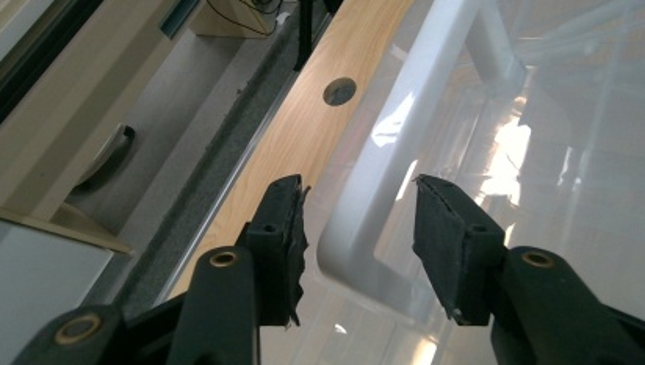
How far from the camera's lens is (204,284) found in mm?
63

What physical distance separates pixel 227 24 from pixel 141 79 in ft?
1.995

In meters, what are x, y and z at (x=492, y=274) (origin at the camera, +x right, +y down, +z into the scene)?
(0.036, 0.020, 0.071)

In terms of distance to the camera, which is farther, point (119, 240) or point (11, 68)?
point (119, 240)

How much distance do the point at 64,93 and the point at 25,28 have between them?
20.6 cm

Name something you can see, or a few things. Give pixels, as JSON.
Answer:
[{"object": "clear plastic box", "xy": [509, 143]}]

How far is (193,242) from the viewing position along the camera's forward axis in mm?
1276

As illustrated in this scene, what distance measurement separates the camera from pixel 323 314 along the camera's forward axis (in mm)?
351

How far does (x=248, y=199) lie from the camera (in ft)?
1.511

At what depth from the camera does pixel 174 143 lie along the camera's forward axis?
5.197ft

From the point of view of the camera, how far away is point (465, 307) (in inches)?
3.08

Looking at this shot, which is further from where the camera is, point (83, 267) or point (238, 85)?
point (238, 85)

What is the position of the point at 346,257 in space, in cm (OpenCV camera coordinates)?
(0.7, 2.2, 10.1)

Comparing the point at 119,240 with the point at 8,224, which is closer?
the point at 8,224

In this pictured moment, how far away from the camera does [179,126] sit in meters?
1.625

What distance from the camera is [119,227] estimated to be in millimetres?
1481

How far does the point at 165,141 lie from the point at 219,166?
412mm

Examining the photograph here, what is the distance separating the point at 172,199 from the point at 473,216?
4.908 feet
